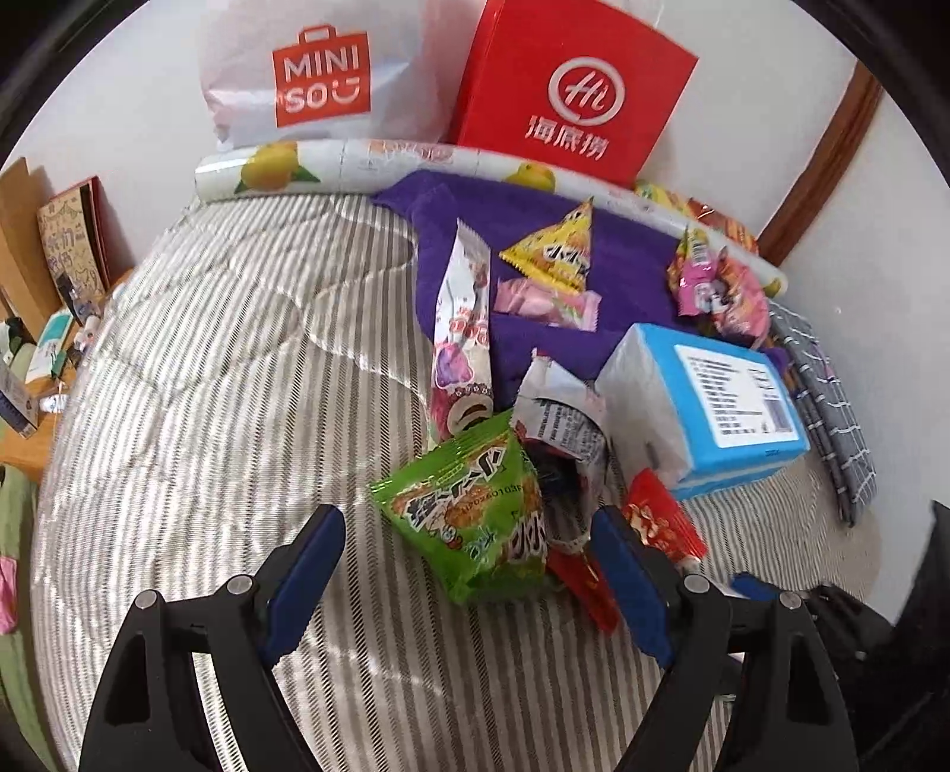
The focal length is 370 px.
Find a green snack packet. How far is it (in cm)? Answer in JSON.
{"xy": [466, 502], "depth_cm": 12.3}
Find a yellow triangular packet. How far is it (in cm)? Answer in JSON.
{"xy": [552, 256], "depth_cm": 24.8}
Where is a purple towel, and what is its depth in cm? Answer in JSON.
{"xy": [631, 256], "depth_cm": 34.4}
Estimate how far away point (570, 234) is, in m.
0.243
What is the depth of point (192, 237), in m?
0.222
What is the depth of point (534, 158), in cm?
33.2
